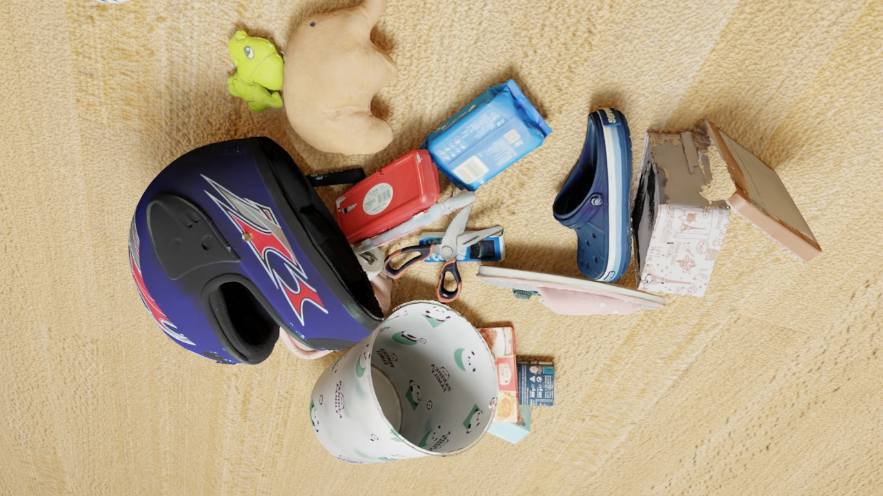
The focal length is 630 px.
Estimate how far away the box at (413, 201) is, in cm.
85.9
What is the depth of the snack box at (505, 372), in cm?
103.3
